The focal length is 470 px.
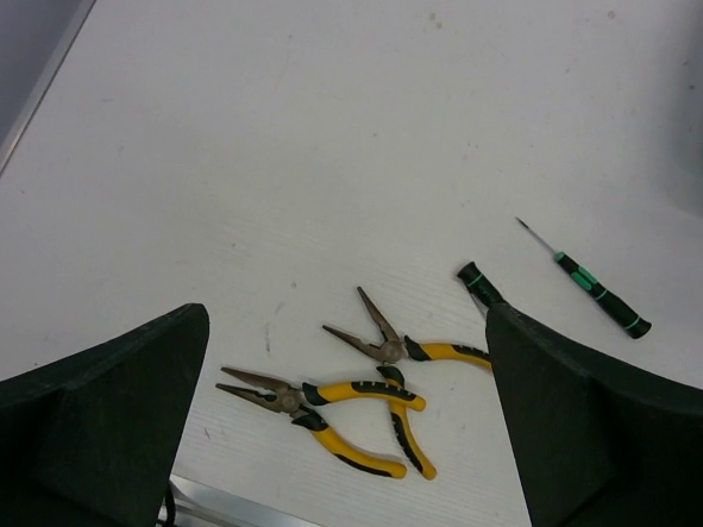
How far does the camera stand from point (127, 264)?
38.2cm

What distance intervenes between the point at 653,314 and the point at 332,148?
1.059 ft

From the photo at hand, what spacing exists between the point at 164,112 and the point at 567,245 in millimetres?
376

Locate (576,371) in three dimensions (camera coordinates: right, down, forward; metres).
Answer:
(0.043, 0.021, 0.088)

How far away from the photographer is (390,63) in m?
0.433

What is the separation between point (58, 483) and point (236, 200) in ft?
1.097

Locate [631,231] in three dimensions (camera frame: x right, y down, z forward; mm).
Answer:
(258, -30, 418)

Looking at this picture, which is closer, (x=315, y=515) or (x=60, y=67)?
(x=315, y=515)

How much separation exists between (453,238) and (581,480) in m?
0.328

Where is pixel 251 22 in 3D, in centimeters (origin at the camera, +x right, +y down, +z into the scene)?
(-9.3, -22.4, 43.1)

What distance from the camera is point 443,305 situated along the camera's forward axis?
39.3 cm

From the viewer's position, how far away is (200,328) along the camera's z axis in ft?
0.479

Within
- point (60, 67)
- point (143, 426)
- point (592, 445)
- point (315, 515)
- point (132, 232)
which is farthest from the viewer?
point (60, 67)

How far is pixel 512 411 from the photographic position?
0.126 m

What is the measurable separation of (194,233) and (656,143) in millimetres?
438

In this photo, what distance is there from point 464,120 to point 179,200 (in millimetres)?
264

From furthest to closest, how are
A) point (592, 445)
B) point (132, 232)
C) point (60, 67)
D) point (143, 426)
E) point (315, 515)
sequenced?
point (60, 67)
point (132, 232)
point (315, 515)
point (143, 426)
point (592, 445)

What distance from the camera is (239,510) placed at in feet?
1.163

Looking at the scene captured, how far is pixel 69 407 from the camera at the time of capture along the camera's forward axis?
0.270 feet

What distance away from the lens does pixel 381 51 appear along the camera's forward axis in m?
0.435

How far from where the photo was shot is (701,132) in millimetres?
443

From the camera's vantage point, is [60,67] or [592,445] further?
[60,67]

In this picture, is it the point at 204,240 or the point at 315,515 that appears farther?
the point at 204,240
